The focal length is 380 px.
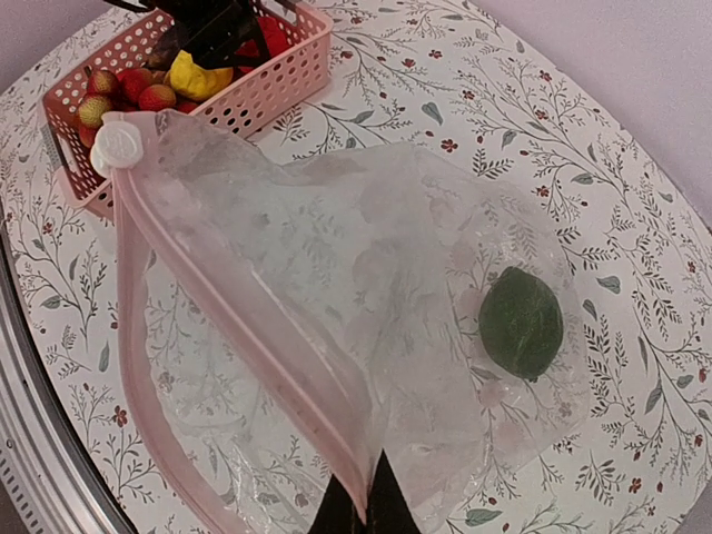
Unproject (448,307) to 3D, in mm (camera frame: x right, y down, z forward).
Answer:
(75, 36, 307)

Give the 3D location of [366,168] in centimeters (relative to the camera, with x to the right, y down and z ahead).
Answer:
(0.8, -8.7, 33.6)

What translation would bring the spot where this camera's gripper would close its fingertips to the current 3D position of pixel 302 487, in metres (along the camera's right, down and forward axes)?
(-0.046, 0.129, 0.176)

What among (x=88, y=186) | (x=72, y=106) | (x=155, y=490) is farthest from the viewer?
(x=72, y=106)

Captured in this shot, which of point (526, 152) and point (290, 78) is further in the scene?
point (526, 152)

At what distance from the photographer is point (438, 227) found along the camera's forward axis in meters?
0.33

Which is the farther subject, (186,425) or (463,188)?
(463,188)

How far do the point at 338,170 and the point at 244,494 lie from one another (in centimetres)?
29.4

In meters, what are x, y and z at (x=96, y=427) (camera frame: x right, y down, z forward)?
(-0.247, 0.154, 0.276)

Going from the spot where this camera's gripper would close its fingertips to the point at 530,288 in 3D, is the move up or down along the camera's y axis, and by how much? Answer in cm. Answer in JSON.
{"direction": "up", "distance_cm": 3.2}

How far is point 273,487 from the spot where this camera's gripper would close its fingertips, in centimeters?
22.9

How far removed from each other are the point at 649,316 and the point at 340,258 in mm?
322

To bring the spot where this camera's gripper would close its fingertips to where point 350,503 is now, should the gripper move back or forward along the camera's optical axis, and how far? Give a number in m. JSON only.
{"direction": "back", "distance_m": 0.028}

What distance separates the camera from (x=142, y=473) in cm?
26.6

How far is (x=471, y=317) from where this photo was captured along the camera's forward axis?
0.31 metres

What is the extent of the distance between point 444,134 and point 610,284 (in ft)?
0.75

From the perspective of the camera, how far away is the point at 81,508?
24.8cm

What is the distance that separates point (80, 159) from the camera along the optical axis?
0.982 ft

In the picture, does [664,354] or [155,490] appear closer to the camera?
[155,490]

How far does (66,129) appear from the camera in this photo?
31.1cm

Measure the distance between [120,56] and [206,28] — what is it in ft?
0.60

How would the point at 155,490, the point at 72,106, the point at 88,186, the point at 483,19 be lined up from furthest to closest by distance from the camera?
the point at 483,19
the point at 72,106
the point at 88,186
the point at 155,490

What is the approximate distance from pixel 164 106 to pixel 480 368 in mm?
377

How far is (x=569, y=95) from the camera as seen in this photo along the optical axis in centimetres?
39.6

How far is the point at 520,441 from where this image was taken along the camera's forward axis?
0.918 feet

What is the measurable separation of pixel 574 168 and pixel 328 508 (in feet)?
1.36

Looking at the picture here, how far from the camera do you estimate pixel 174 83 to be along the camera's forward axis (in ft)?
1.10
